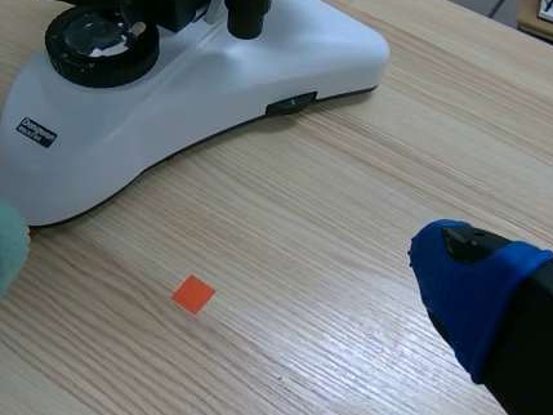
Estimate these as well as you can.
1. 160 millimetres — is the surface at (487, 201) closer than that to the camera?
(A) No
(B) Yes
A
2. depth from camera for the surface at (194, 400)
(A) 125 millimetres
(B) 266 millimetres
B
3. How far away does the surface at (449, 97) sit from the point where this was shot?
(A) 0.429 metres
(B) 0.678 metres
A
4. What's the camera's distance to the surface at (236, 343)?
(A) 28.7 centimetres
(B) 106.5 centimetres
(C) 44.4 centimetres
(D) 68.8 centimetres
A
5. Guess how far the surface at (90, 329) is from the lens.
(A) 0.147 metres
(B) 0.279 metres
B
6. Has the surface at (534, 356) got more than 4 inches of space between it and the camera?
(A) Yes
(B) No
B
